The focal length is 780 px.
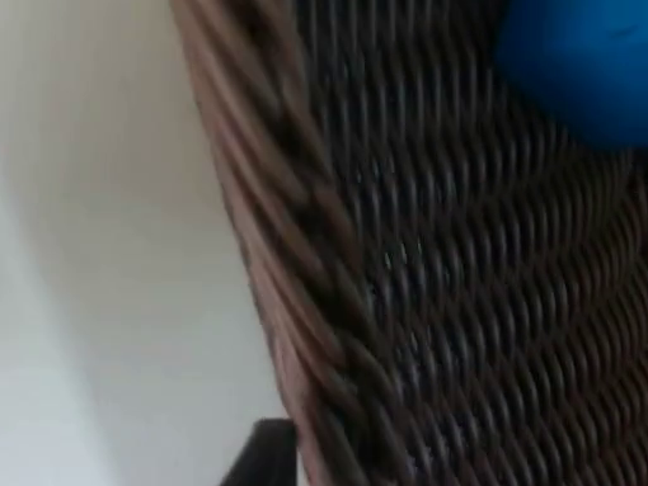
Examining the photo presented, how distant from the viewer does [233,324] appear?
0.625 ft

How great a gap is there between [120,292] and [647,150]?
18.6 cm

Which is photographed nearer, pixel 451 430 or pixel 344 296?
pixel 344 296

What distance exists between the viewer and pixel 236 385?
0.192 m

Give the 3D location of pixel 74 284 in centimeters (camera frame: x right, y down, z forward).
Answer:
(-5.4, 0.9, 16.8)

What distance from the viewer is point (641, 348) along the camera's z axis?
27.2 centimetres

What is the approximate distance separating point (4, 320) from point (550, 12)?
0.153 m

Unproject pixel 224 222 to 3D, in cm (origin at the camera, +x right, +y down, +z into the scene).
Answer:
(-2.4, -0.5, 18.6)

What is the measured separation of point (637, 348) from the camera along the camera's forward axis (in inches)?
10.65

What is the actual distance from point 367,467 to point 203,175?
3.06 inches

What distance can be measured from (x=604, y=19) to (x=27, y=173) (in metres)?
0.140

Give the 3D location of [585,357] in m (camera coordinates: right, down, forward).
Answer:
(0.084, 0.037, 0.253)

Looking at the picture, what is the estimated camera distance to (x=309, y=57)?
187 millimetres

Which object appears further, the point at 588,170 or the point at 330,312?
the point at 588,170

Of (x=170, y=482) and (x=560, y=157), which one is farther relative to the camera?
(x=560, y=157)

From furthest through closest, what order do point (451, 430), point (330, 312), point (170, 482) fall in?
point (451, 430), point (170, 482), point (330, 312)

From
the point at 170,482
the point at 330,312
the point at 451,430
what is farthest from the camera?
the point at 451,430

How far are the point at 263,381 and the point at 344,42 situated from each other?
0.087m

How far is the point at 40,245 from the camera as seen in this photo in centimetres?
16.3

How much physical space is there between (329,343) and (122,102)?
73 mm

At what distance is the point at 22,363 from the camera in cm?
16.4

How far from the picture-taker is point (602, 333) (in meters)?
0.258

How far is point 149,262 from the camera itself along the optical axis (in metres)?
0.177
